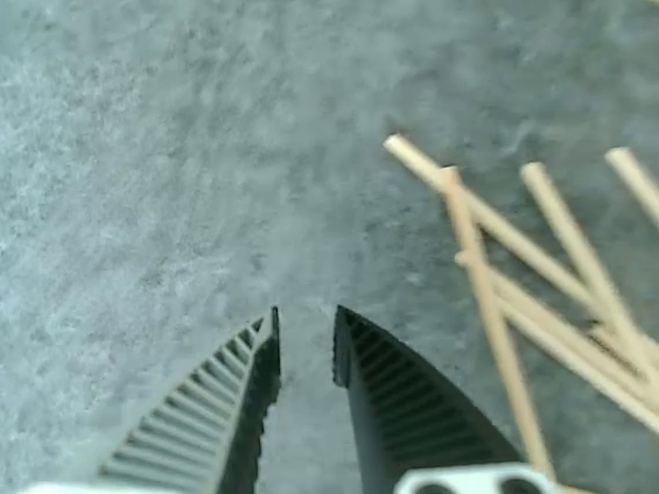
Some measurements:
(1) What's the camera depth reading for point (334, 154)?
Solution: 6.9 inches
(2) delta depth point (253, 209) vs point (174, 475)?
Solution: 3.9 inches
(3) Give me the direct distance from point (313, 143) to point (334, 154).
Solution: 0.3 inches
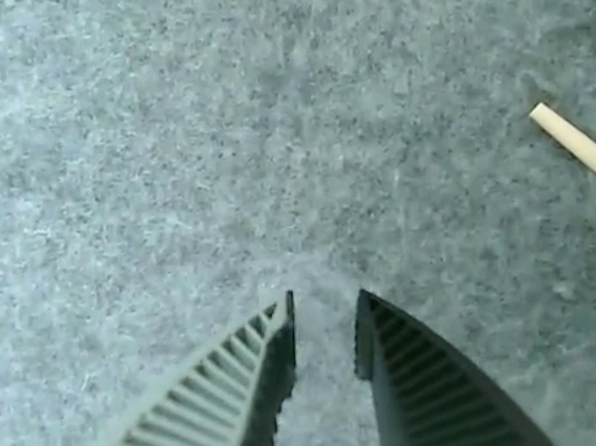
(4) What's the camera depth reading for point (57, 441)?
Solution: 6.7 inches
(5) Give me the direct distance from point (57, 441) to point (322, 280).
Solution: 3.4 inches
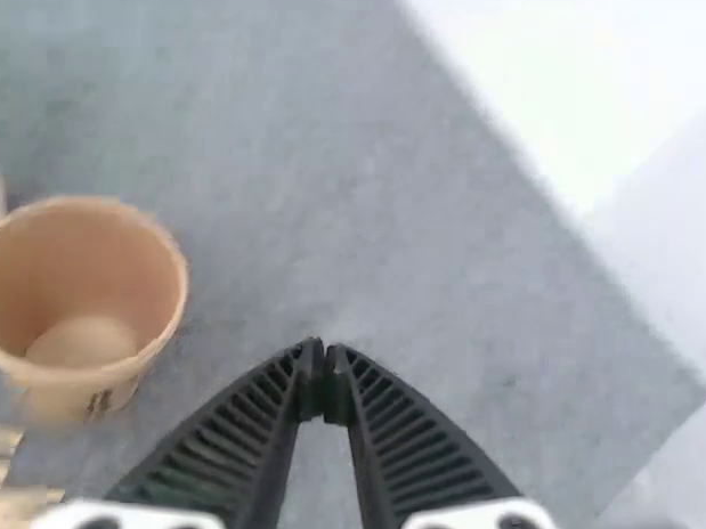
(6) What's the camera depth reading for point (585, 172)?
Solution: 19.7 inches
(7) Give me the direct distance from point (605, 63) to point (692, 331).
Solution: 10.1 inches
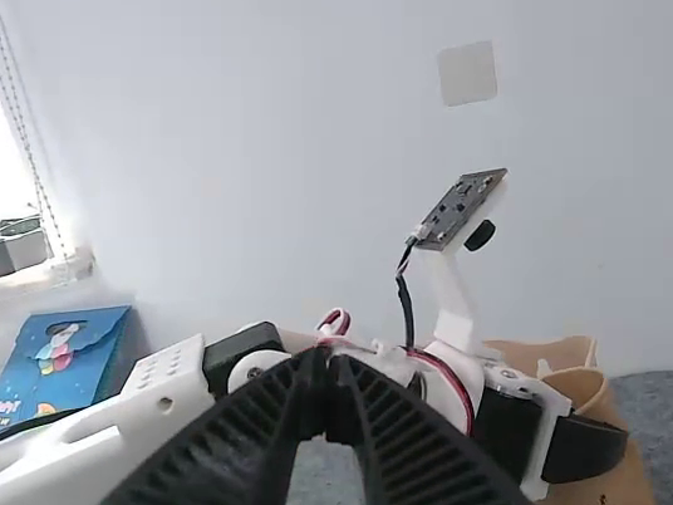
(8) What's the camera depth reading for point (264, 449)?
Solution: 3.7 inches
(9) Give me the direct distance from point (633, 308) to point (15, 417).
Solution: 30.1 inches
